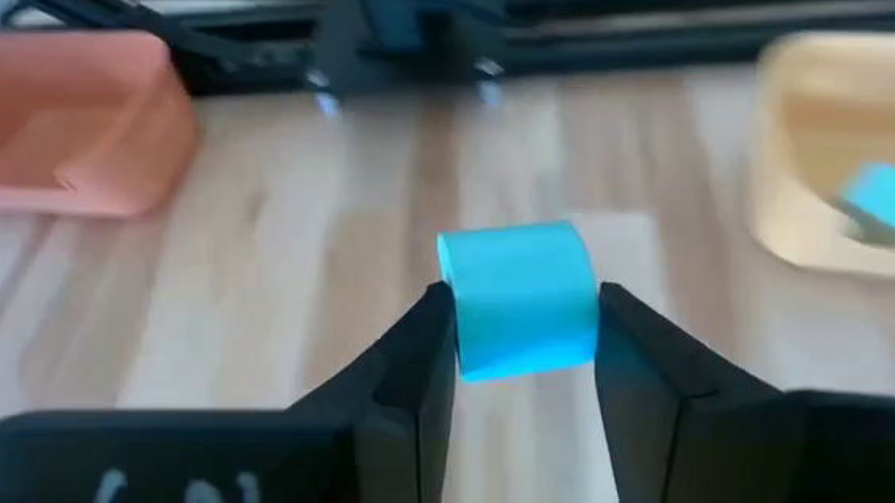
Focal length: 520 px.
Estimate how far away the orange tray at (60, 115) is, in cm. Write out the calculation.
Actual size ~ 11.1 cm
Opposite edges: (74, 32), (74, 215)
Size in the image = 215 - 32 = 183 px
Depth = focal length * actual size / size in the image = 520 * 11.1 / 183 = 31.5 cm
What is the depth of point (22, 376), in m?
0.256
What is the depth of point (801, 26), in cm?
30.3
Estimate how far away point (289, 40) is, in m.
0.351
